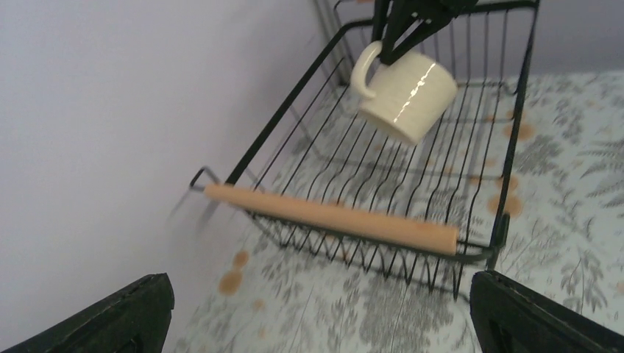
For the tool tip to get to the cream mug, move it 10.4 centimetres to the right, 0.6 centimetres up and 29.7 centimetres forward.
